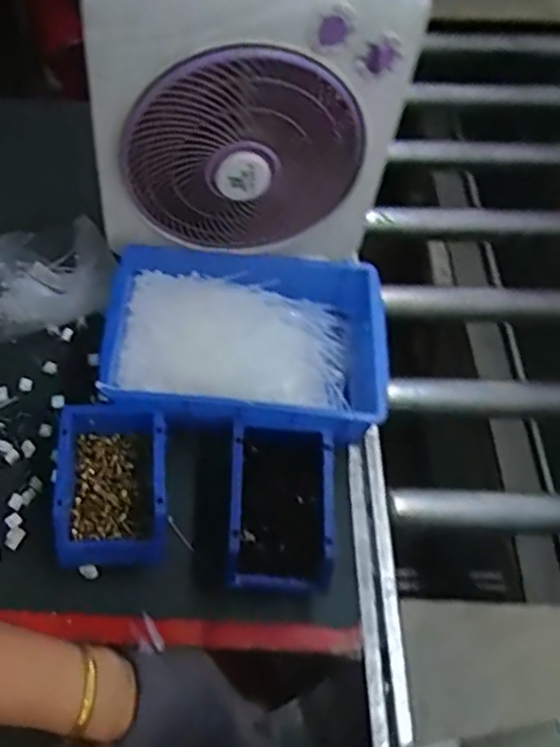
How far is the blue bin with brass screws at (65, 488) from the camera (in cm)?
68.2
